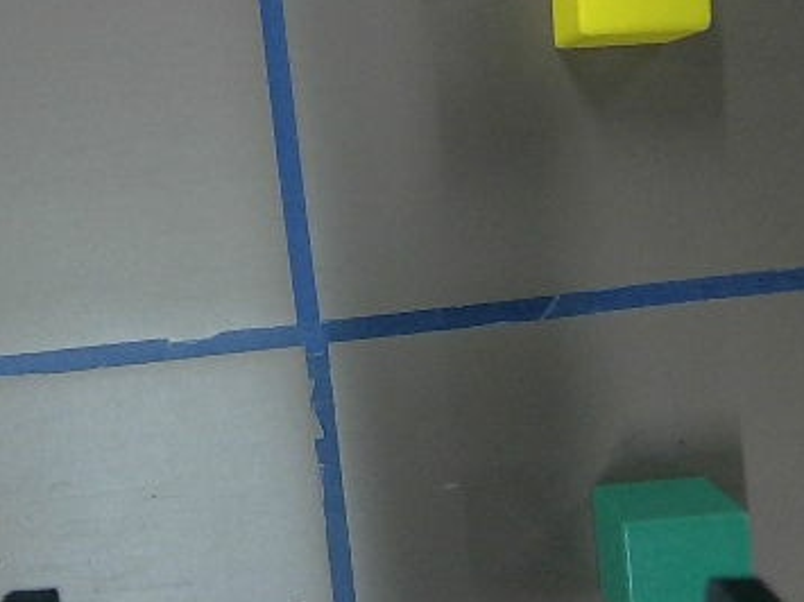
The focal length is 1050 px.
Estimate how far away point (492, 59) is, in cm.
44.6
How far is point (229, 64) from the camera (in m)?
0.450
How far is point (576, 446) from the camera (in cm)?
45.6
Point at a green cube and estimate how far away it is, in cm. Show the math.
Location: (666, 532)
Endpoints: (601, 566), (750, 553)
Size in the image = √((750 - 601)² + (566 - 553)²) = 150 px
Real size ≈ 5.8 cm
Depth = focal length · real size / size in the image = 1050 · 5.8 / 150 = 40.6 cm
